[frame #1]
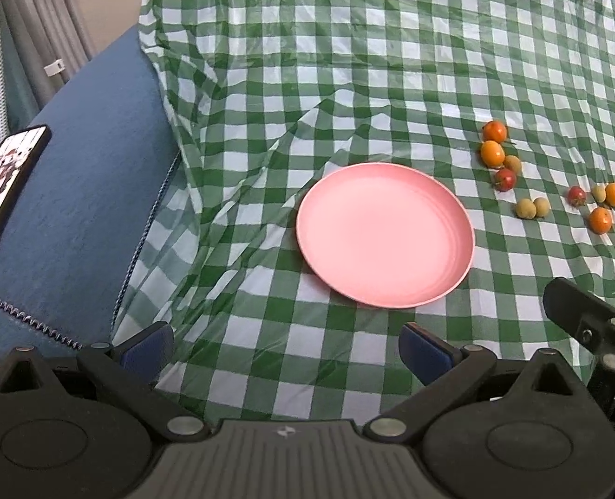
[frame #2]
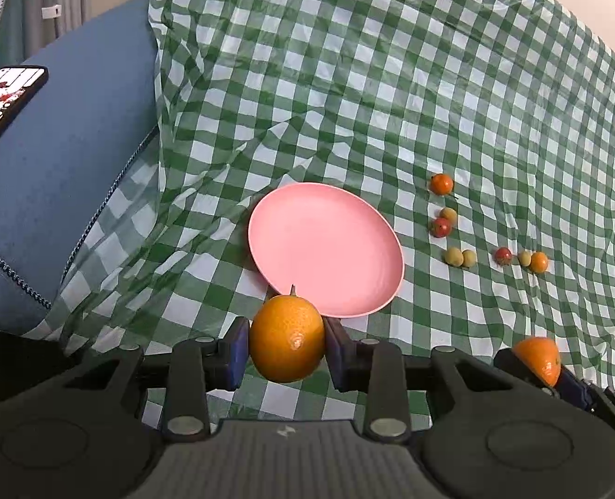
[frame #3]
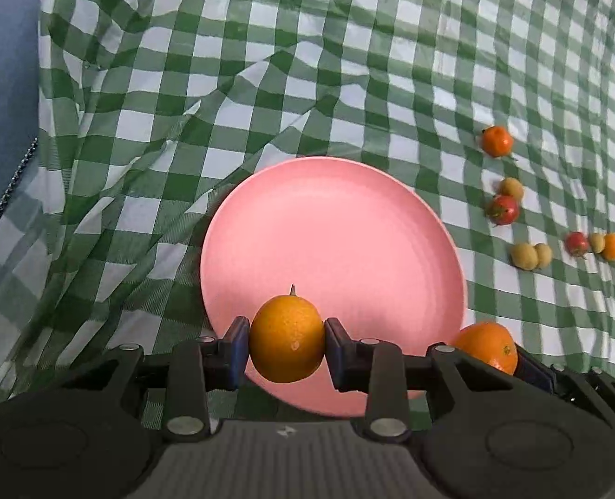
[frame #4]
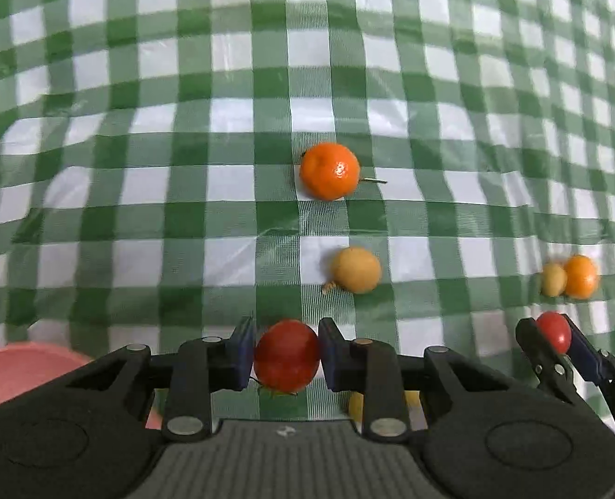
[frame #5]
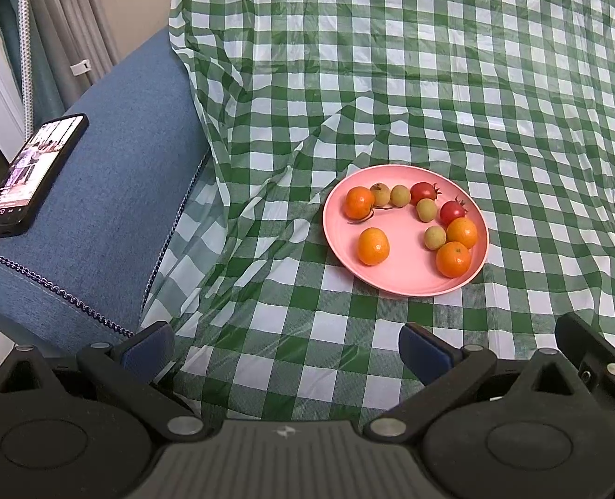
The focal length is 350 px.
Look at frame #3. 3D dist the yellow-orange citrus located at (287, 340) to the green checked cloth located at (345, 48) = 38.3 cm
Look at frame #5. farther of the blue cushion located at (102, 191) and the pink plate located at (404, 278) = the pink plate
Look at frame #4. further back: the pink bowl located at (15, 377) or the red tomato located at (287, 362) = the pink bowl
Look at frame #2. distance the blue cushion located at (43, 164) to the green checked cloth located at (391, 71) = 59.1 cm
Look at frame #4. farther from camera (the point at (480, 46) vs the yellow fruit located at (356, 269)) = the point at (480, 46)
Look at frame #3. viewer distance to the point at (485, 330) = 15.2 cm
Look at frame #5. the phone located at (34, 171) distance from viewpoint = 23.8 cm
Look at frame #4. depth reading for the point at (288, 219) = 23.2 cm
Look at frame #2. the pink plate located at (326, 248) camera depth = 43.1 cm
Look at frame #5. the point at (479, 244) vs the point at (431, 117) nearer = the point at (479, 244)
